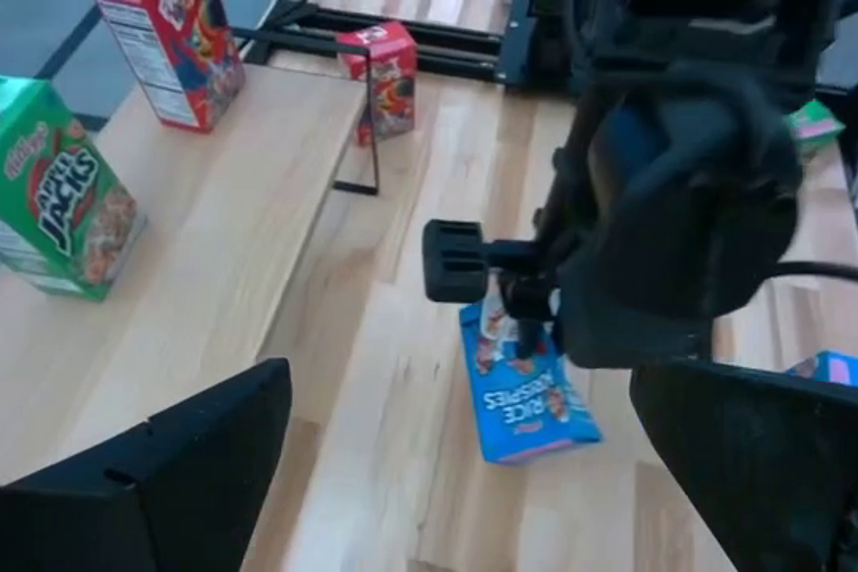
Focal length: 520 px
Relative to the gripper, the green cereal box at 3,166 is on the left.
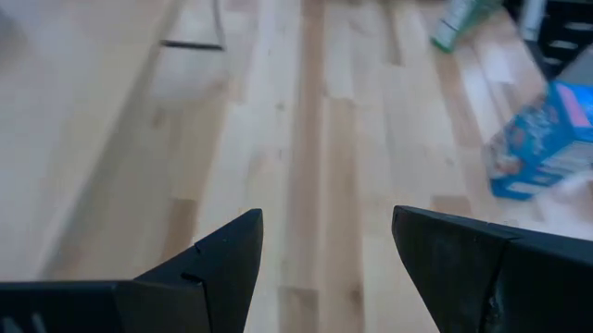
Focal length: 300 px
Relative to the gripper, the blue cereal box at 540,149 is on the right.
